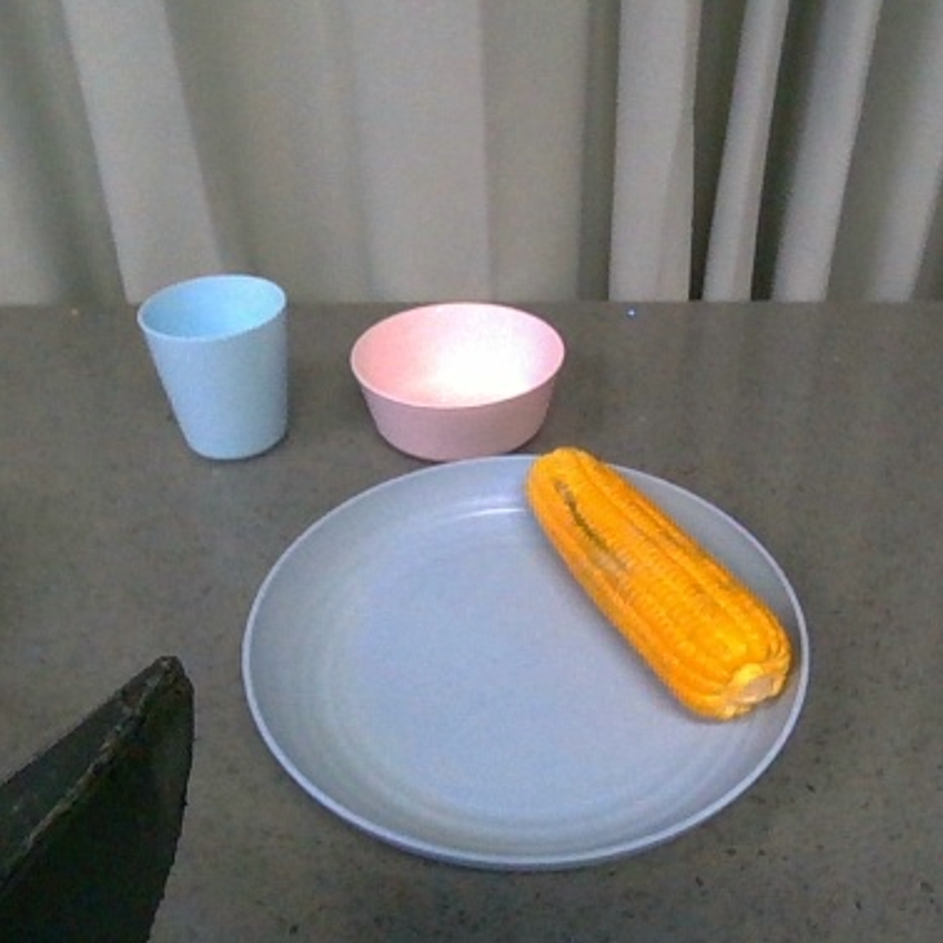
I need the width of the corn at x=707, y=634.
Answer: About 0.047m.
